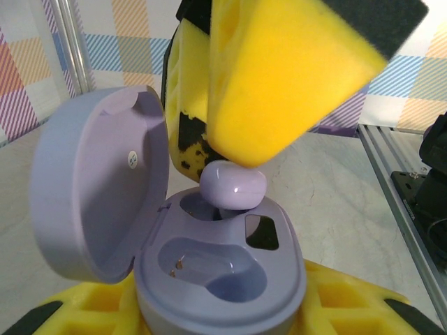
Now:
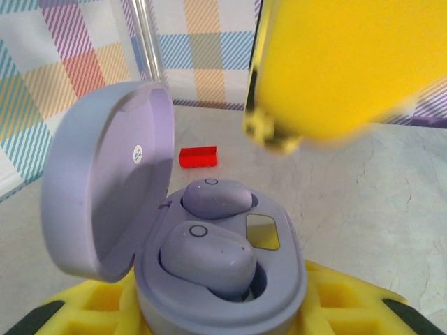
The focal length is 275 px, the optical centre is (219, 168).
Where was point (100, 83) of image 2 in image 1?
[16, 80]
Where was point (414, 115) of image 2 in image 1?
[320, 124]
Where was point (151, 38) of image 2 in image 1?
[76, 36]
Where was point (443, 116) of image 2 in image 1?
[342, 125]
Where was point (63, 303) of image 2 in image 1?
on the gripper
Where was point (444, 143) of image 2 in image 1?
[340, 148]
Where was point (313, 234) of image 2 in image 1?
hidden
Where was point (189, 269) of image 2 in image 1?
moved
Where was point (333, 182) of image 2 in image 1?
hidden
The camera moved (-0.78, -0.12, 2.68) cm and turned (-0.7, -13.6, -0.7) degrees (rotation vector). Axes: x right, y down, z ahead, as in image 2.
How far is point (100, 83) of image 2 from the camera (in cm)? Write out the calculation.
Match in image 1: (16, 80)
Lens distortion: small
Without the rotation = (16, 80) rotated by (0.7, 13.6, 0.7) degrees = (104, 86)
Disparity in x = 104 − 100 = 4 px, too small to triangulate
Estimated depth ≈ 63.0 cm
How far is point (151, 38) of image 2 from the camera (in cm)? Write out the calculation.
Match in image 1: (76, 36)
Lens distortion: small
Without the rotation = (76, 36) rotated by (0.7, 13.6, 0.7) degrees = (152, 42)
Disparity in y = 42 − 38 = 4 px, too small to triangulate
Estimated depth ≈ 71.7 cm
